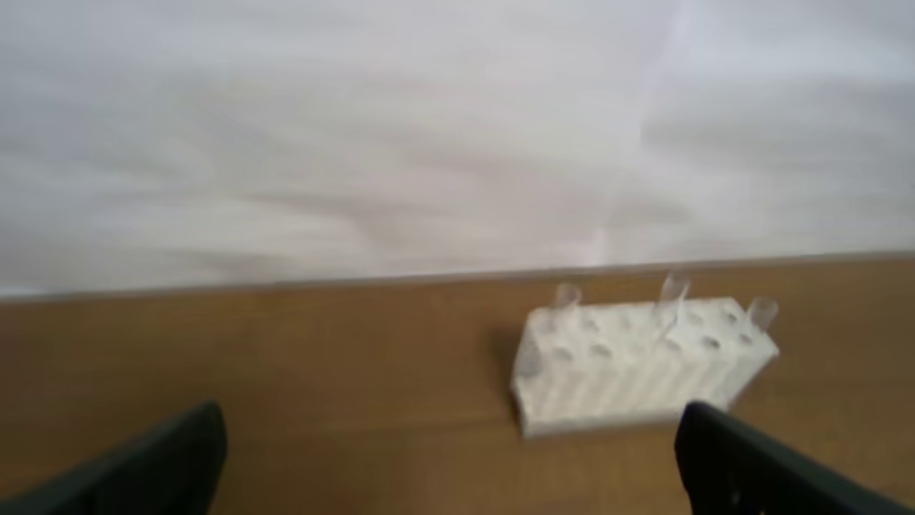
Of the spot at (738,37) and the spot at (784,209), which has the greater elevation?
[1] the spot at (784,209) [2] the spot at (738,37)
2
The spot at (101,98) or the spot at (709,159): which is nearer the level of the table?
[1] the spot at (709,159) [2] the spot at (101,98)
1
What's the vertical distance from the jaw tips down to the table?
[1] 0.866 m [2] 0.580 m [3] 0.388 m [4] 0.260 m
4
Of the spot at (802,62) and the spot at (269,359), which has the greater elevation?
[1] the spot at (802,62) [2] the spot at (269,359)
1
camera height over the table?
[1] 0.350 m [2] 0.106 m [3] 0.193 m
1
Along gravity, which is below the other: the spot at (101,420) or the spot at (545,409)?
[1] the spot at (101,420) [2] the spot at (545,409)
1
